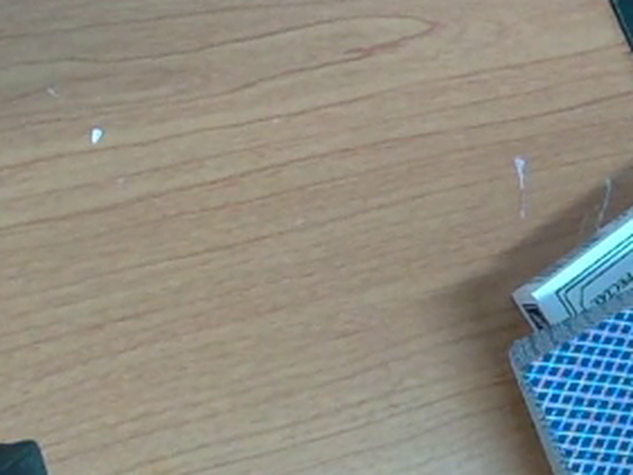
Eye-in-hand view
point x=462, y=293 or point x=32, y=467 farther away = Point x=462, y=293.
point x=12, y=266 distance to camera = 9.9 inches.
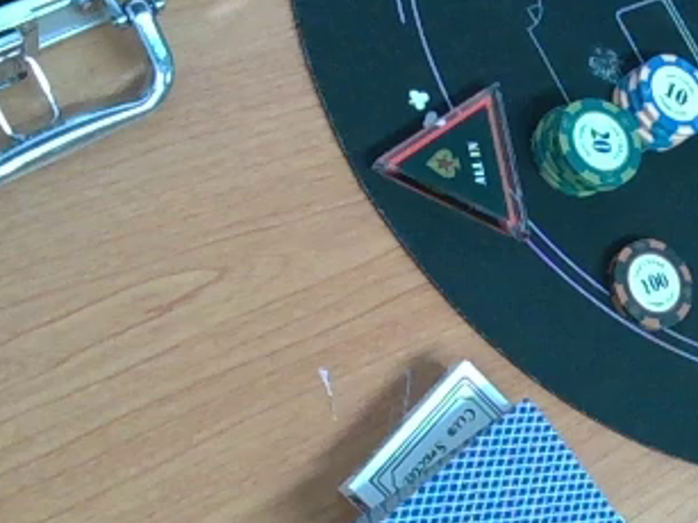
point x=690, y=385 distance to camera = 14.5 inches.
